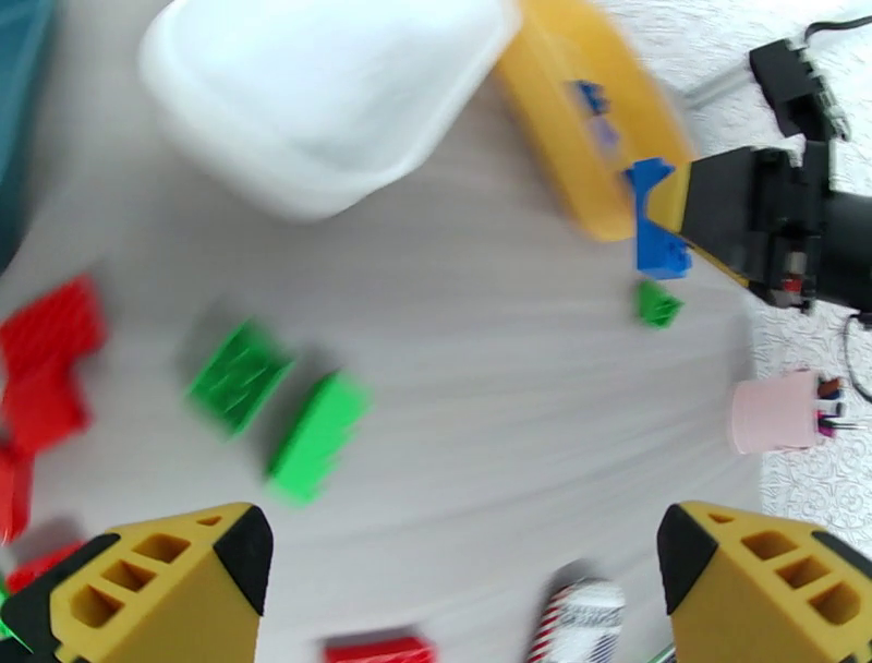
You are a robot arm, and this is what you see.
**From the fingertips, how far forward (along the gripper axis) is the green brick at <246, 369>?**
10.5 cm

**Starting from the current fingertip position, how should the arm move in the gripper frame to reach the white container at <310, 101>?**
8.9 cm left / 9.0 cm up / 23.2 cm forward

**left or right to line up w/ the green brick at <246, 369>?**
left

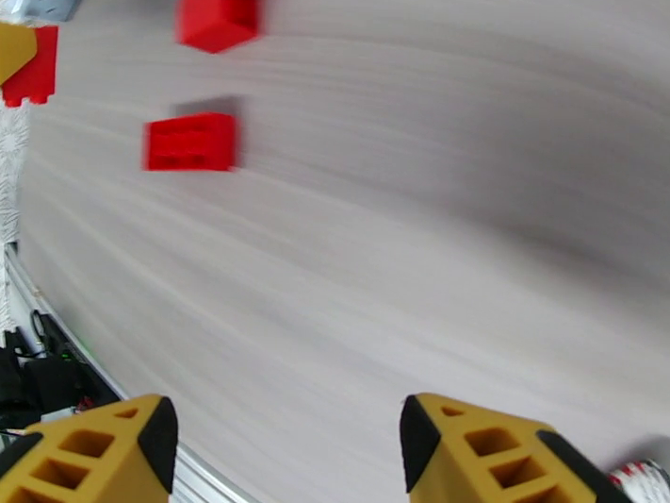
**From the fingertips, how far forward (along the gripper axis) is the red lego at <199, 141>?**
15.0 cm

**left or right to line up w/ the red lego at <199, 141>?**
left

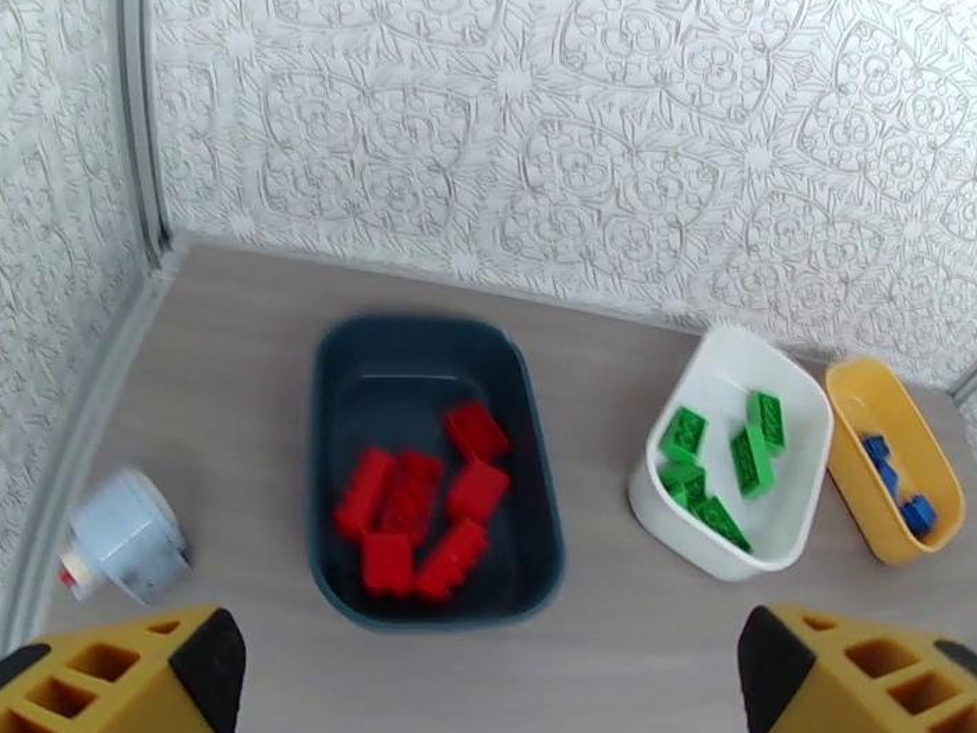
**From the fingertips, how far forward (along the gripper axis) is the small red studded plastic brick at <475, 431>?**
33.4 cm

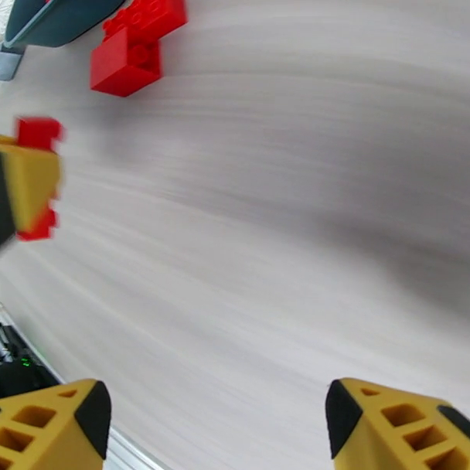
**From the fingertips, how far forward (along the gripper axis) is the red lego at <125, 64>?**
13.4 cm

